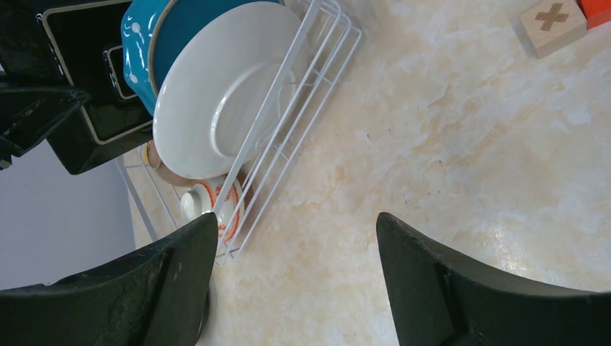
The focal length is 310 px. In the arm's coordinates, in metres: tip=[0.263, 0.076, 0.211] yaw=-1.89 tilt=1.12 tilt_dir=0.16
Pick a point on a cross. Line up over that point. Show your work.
Cross: pixel (551, 21)
Where the gripper would land: (443, 206)
Gap right in the picture ~ 0.089 m
Gap up in the picture ~ 0.133 m
Picture right, in the arm's axes = (cos(yaw), sin(yaw)) = (cos(-1.89), sin(-1.89)) = (-0.314, -0.949)
Picture up, in the arm's axes = (-sin(yaw), cos(yaw)) = (0.949, -0.314)
Move = gap right * picture right + gap up * picture up = 0.089 * (-0.314, -0.949) + 0.133 * (0.949, -0.314) = (0.098, -0.126) m
New position = tip + move = (0.263, 0.076) + (0.098, -0.126) = (0.361, -0.050) m
Length of the move = sqrt(0.098**2 + (-0.126)**2) = 0.160 m
Lined up to begin with (within 0.02 m)? 0.160 >= 0.02, so no
